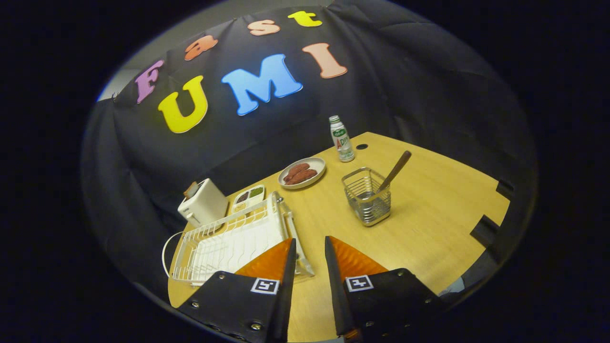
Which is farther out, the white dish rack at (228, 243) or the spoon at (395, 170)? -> the white dish rack
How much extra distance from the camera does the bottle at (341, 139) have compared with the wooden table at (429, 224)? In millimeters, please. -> 312 mm
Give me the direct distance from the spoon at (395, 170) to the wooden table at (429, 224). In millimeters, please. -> 153 mm
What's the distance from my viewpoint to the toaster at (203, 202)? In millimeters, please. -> 458 mm
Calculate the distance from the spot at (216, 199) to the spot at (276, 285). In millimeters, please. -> 614 mm
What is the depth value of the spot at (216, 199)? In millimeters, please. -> 554 mm
